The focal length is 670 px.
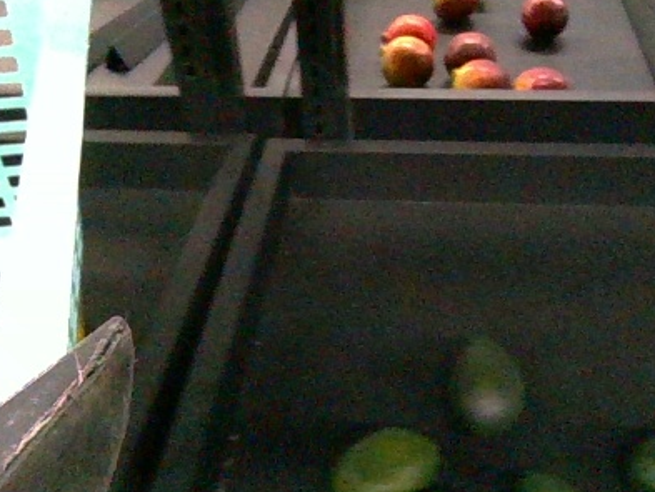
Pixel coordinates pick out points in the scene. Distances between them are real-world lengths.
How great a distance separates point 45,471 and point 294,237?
63.6 centimetres

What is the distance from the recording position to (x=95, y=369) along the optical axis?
0.087m

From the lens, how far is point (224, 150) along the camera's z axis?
0.685 metres

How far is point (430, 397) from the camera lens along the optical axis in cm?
57.3

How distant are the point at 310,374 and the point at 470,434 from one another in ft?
0.465

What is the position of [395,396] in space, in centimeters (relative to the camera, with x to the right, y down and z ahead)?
(5.9, 12.7, 57.4)

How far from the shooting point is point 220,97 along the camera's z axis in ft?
2.247

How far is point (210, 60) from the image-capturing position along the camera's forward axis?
64.5 cm

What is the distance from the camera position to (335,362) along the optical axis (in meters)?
0.595

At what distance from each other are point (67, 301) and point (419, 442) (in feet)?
1.188

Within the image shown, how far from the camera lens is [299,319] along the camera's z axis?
62.2 centimetres

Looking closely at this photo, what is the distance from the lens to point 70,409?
0.082 metres

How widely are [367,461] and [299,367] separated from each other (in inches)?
4.85

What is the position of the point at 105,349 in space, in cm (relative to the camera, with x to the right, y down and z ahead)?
(-3.0, 1.4, 9.1)

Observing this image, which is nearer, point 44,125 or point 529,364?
point 44,125

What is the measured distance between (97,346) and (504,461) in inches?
19.18

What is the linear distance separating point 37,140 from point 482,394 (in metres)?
0.402

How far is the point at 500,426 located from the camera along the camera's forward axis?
0.516 m

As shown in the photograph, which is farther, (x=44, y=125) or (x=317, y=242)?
(x=317, y=242)

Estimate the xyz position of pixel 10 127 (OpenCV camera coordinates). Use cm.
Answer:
(-17.0, -6.4, 35.8)
